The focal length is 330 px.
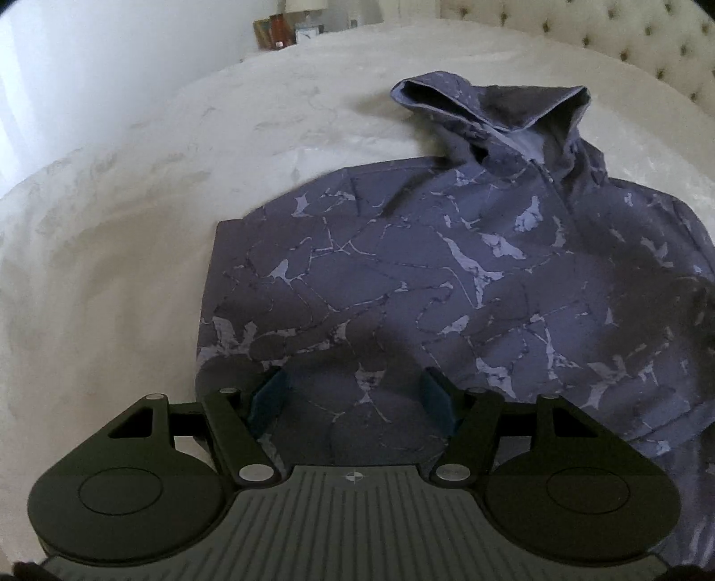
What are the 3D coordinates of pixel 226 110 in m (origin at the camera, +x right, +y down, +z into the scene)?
(-0.167, -0.254, 0.372)

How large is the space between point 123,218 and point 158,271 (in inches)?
3.74

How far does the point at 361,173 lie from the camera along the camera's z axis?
24.5 cm

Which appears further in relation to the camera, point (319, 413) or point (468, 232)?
point (468, 232)

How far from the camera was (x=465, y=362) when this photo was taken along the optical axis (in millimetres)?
154

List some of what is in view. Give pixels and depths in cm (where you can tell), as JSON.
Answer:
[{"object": "tufted cream headboard", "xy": [626, 40]}, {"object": "purple hoodie", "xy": [447, 277], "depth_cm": 18.3}, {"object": "white bed", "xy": [133, 233], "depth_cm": 21.6}]

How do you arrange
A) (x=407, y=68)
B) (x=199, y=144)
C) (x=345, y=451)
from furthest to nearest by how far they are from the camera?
(x=407, y=68), (x=199, y=144), (x=345, y=451)

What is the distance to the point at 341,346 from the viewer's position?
15.5 centimetres

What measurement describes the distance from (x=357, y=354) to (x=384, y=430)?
38 mm

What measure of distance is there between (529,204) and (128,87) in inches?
46.94

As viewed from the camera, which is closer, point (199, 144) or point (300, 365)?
point (300, 365)

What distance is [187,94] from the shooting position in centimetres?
45.0

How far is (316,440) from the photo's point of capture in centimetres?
12.8

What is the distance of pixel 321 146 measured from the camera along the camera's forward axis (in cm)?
28.6

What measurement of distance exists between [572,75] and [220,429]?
926 mm

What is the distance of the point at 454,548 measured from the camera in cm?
4.2

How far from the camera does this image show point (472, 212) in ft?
0.711

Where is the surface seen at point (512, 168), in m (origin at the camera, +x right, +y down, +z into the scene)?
(0.138, -0.113, 0.247)
